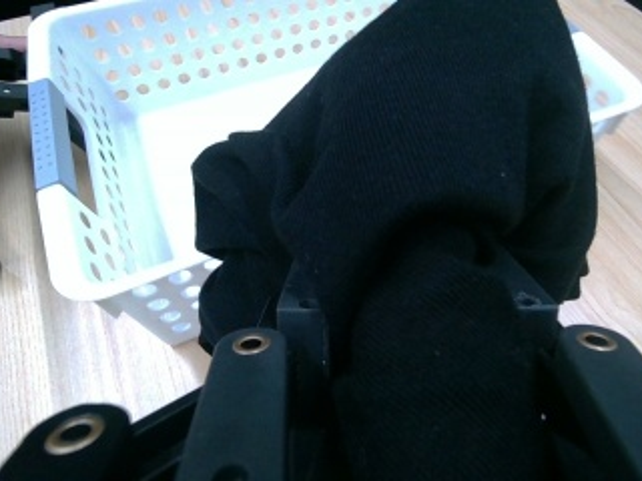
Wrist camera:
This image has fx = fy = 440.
1. How far away from the viewer does pixel 115,199 sit in cm? No need to be exact.
Roughly 26 centimetres.
2. How far away from the viewer does pixel 410,195 sit in cm? No need to be exact.
Roughly 7 centimetres.
3. How far away from the viewer does pixel 145,437 sit in cm? No need to be exact.
Roughly 6 centimetres.
4. How far away from the viewer does pixel 37,271 sit in cm? No need to be exact.
Roughly 28 centimetres.
